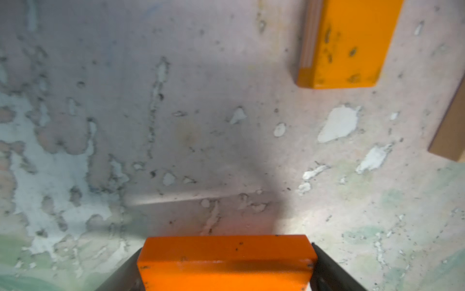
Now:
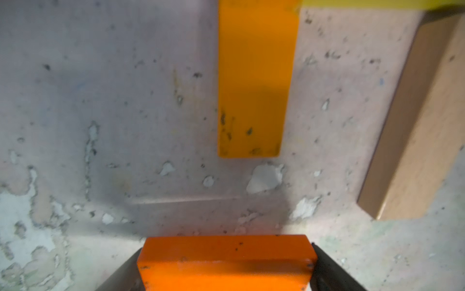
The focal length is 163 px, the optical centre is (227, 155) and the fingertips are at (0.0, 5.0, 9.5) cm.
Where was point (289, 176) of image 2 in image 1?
[364, 121]
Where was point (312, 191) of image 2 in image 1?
[385, 138]
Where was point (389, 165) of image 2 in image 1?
out of view
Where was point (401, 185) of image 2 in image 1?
out of view
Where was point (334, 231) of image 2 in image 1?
[398, 184]
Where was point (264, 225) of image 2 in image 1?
[329, 179]
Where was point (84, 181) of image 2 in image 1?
[147, 134]
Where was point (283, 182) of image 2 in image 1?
[357, 128]
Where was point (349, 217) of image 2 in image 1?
[416, 167]
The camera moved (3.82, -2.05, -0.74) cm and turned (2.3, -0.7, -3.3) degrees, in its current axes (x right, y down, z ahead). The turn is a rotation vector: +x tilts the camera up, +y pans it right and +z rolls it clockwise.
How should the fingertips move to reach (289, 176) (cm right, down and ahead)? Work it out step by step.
Match in image 1: (364, 121)
Lens distortion: small
Without the rotation = (364, 121) rotated by (-2.3, 0.7, 3.3) degrees = (368, 135)
Disparity in x = 368 - 289 = 79 px
Pixels from centre = 368 - 227 = 141 px
Depth = (focal length * move right - pixels from centre * move ahead) / disparity = (163 * 3.82 - 141 * (-0.74)) / 79 = (622.66 - (-104.34)) / 79 = 727 / 79 = 9.2 cm
Right of the camera = (x - centre x) * depth / focal length = (289 - 227) * 9.2 / 163 = 3.5 cm
Down from the camera = (y - centre y) * depth / focal length = (176 - 155) * 9.2 / 163 = 1.2 cm
From the fingertips = (right, down, depth) - fingertips = (3.5, 1.2, 9.2) - (0.0, 5.0, 9.5) = (3.5, -3.8, -0.3) cm
Between the fingers? no
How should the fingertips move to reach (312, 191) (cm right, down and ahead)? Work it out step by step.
Match in image 1: (385, 138)
Lens distortion: small
Without the rotation = (385, 138) rotated by (-2.3, 0.7, 3.3) degrees = (389, 154)
Disparity in x = 389 - 312 = 77 px
Pixels from centre = 389 - 227 = 162 px
Depth = (focal length * move right - pixels from centre * move ahead) / disparity = (163 * 3.82 - 162 * (-0.74)) / 77 = (622.66 - (-119.88)) / 77 = 742.54 / 77 = 9.6 cm
Right of the camera = (x - centre x) * depth / focal length = (312 - 227) * 9.6 / 163 = 5.0 cm
Down from the camera = (y - centre y) * depth / focal length = (191 - 155) * 9.6 / 163 = 2.1 cm
From the fingertips = (right, down, depth) - fingertips = (5.0, 2.1, 9.6) - (0.0, 5.0, 9.5) = (5.0, -2.9, 0.1) cm
Between the fingers? no
